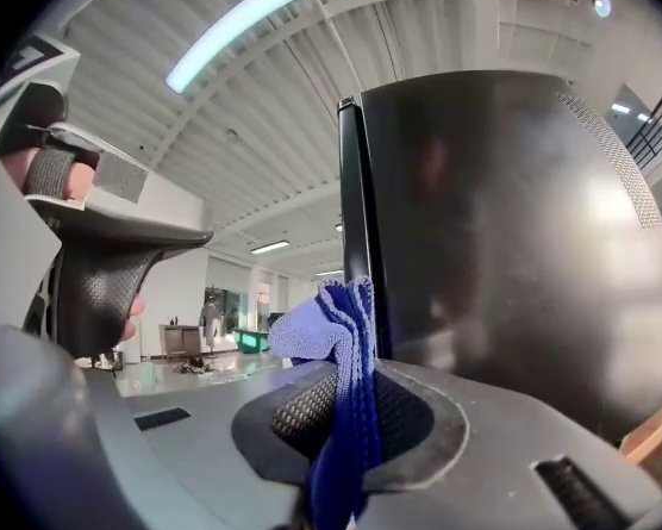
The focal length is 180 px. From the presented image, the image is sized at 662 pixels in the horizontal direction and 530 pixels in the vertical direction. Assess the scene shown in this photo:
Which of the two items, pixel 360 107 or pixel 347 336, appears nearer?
pixel 347 336

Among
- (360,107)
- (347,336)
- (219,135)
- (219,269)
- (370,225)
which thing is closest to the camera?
(347,336)

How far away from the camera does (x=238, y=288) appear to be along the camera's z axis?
5.230m

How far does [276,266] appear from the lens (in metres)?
6.055

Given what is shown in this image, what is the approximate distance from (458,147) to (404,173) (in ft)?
0.194

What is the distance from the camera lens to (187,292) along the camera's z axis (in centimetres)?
384.7

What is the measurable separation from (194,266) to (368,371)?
5.299 m

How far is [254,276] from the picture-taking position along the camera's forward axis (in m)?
5.651

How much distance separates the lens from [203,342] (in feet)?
13.078

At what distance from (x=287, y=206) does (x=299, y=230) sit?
114.9 cm

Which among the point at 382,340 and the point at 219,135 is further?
the point at 219,135

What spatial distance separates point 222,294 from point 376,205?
5.656 meters

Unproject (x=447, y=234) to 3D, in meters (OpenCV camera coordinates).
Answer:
(0.083, -0.023, 0.112)

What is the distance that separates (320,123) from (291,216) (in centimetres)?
205.0

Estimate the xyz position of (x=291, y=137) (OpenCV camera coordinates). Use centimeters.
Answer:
(-51.1, -152.7, 192.3)

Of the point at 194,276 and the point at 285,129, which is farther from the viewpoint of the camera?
the point at 194,276

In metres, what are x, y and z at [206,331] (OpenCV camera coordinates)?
(-3.250, 1.671, 4.086)

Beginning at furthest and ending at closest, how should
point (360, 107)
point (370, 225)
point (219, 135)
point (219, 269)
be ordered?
point (219, 269) > point (219, 135) > point (360, 107) > point (370, 225)

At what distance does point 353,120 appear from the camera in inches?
7.60

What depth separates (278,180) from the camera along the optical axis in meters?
2.645

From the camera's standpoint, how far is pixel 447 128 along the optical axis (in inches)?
5.14

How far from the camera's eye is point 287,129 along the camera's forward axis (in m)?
1.808

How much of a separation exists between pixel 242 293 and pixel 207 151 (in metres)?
4.218
